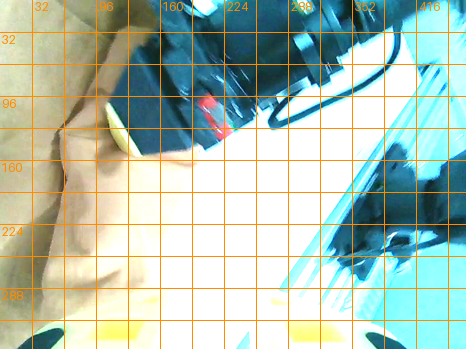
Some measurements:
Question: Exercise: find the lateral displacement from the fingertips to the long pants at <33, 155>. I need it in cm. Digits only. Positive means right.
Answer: -11.7

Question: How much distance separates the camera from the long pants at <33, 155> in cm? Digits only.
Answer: 19.4

